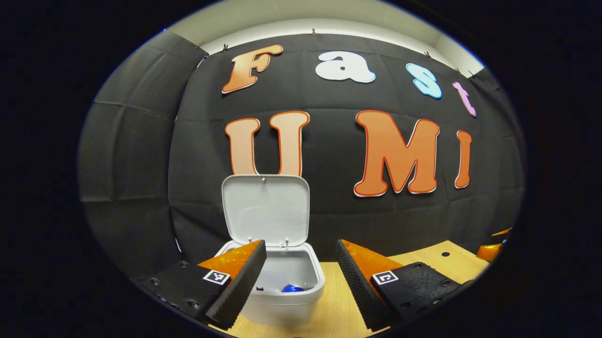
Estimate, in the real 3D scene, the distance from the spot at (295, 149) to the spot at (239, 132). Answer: 9.1 inches or so.
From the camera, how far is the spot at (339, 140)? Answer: It's about 18.3 inches away.
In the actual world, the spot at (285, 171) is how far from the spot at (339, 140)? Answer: Around 8.3 inches.
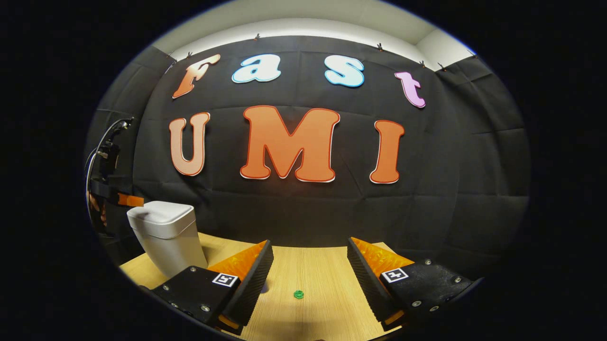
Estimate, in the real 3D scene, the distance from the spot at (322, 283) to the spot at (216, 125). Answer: 35.9 inches or so.
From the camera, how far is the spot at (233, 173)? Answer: It's about 25.1 inches away.
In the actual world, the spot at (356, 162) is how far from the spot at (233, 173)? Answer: Around 22.4 inches.
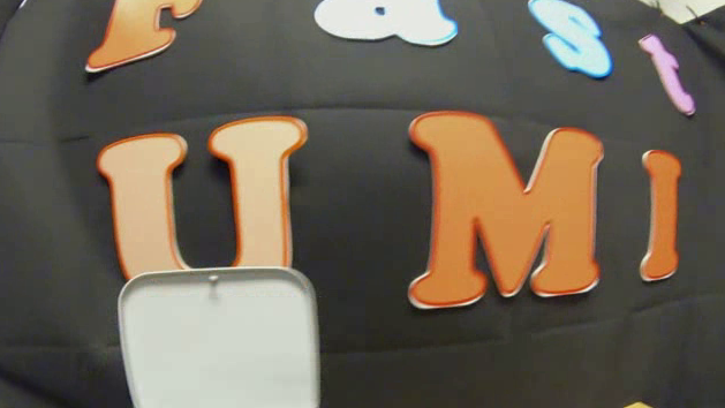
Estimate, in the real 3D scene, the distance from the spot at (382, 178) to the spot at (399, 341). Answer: 11.1 inches or so.
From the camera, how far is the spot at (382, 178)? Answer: It's about 21.0 inches away.
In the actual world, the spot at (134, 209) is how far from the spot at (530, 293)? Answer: Around 25.8 inches.
